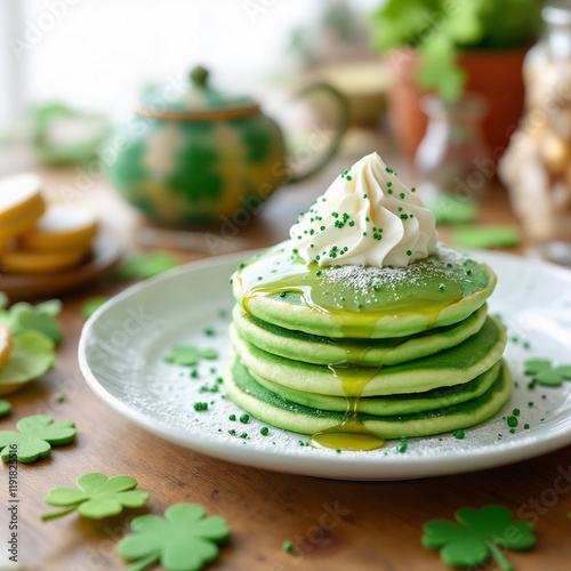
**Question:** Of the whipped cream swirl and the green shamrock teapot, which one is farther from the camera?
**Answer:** The green shamrock teapot

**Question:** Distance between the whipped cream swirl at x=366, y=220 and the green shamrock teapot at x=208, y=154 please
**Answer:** 0.223 m

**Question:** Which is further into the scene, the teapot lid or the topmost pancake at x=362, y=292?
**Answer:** The teapot lid

